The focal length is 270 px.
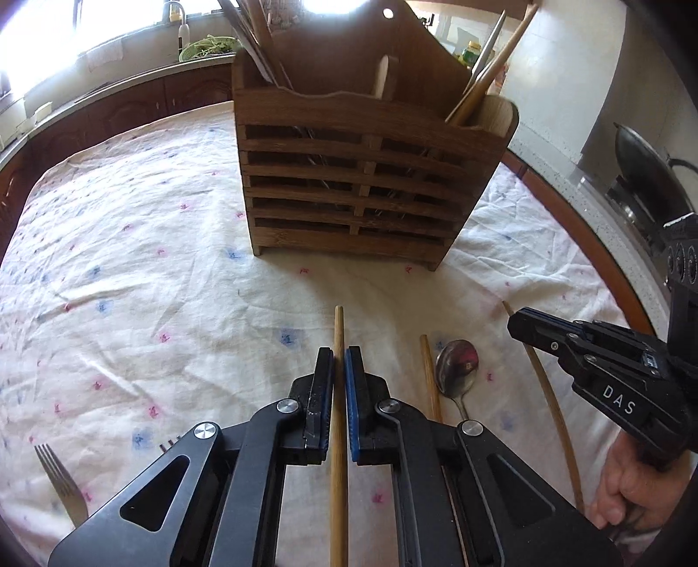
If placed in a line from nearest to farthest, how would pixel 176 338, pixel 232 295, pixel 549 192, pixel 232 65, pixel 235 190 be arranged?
pixel 232 65, pixel 176 338, pixel 232 295, pixel 235 190, pixel 549 192

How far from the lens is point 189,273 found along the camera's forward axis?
0.168 m

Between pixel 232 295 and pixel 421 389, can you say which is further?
pixel 232 295

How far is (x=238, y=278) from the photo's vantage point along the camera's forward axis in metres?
0.172

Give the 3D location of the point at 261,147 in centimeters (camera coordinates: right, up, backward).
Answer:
(-3.8, 7.1, -12.2)

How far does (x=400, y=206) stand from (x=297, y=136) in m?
0.073

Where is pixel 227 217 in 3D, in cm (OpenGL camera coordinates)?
(-8.9, 5.7, -20.6)

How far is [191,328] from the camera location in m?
0.146

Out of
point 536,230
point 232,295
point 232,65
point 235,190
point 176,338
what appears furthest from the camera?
point 536,230

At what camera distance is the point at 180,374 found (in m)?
0.128

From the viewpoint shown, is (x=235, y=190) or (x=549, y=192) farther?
(x=549, y=192)

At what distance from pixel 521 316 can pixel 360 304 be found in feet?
0.357

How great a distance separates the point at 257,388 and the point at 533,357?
19.5 cm

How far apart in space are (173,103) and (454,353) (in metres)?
1.187

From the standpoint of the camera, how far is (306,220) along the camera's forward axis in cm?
16.4

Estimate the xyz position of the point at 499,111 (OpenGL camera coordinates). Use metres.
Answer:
(0.094, 0.100, -0.109)

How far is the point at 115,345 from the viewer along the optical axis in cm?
12.7

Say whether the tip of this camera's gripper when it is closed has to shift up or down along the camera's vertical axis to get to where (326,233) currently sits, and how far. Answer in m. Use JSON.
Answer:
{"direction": "up", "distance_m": 0.069}

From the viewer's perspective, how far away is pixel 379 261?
19.7 centimetres

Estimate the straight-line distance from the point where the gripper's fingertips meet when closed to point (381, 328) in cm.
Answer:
4.6

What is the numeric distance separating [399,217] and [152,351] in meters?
0.175

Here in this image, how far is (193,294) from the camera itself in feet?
0.523

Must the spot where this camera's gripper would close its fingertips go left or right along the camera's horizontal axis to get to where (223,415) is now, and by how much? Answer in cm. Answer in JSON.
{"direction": "left", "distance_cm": 5.8}

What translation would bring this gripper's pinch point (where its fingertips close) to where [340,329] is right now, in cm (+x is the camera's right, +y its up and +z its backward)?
(0.3, 1.2, -1.1)

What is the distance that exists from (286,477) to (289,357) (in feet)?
0.220

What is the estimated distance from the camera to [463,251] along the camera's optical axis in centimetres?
22.0

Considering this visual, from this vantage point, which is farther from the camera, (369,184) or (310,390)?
(369,184)
